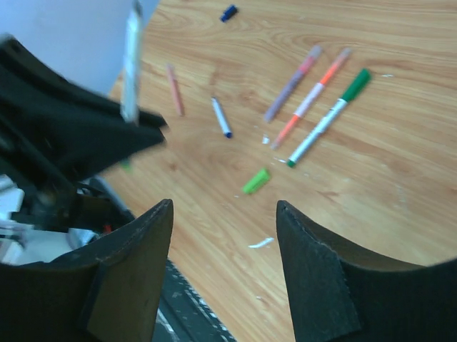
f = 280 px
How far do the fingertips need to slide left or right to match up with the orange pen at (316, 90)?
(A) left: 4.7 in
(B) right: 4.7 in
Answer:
(B)
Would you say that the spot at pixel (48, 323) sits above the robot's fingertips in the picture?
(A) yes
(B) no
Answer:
(B)
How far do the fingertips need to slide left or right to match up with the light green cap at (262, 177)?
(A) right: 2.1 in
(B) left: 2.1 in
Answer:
(A)
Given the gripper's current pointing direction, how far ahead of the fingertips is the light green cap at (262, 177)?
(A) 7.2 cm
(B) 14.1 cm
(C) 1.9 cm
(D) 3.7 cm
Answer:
(B)
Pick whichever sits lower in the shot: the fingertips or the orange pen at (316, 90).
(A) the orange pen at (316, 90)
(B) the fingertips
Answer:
(B)
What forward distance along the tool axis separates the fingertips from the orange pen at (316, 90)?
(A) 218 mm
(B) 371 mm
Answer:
(A)
